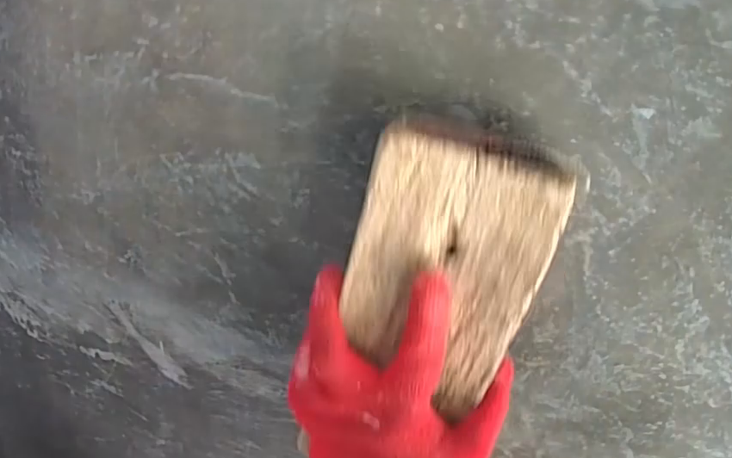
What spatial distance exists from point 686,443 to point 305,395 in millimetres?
284

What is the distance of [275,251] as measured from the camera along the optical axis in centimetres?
31.5

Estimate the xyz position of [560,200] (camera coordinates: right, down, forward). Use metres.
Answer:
(0.087, -0.013, 0.225)

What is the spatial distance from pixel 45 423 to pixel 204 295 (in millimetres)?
296

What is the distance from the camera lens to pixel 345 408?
260mm

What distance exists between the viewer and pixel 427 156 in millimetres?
229

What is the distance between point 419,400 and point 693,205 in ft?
0.61

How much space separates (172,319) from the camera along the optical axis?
0.35m

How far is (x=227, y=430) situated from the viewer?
38.7cm

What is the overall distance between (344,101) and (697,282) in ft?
0.76

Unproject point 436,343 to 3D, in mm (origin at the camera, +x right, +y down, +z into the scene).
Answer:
(35, 55, 251)

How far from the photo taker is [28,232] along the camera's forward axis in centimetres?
35.2

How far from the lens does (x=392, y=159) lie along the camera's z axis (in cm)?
23.2

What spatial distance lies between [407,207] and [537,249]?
0.209ft

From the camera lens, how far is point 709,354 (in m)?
0.28

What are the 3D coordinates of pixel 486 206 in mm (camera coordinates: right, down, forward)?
(54, -10, 233)

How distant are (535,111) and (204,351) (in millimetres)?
271

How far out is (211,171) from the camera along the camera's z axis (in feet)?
0.99
